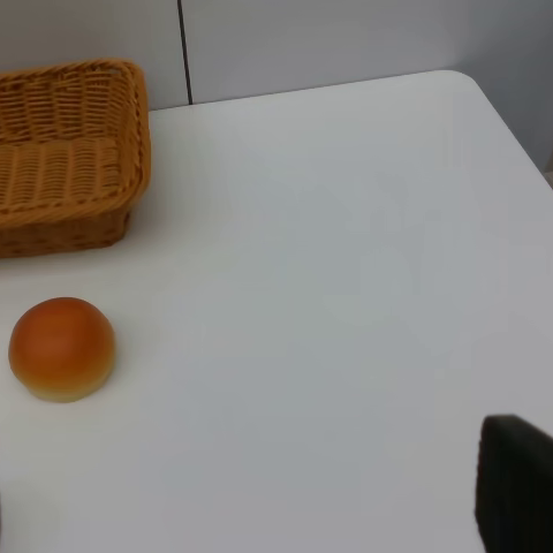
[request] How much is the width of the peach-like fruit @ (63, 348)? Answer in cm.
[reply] 6.5 cm.
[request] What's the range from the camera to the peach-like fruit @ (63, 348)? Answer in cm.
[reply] 42.2 cm.
